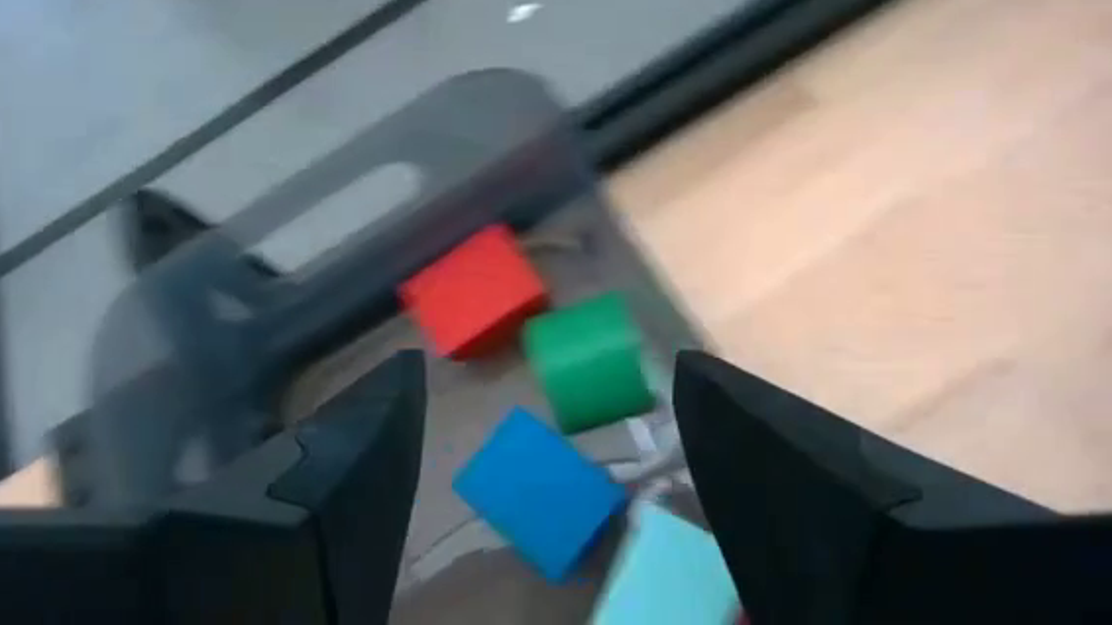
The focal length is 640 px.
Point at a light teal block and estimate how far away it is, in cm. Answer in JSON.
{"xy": [668, 588], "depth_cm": 14.8}
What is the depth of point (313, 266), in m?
0.197
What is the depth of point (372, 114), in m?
1.394
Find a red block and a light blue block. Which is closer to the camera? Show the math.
Red block: at (472, 297), depth ≈ 20.2 cm
Light blue block: at (543, 494), depth ≈ 17.1 cm
Depths: 17.1 < 20.2
Answer: light blue block
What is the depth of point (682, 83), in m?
0.216
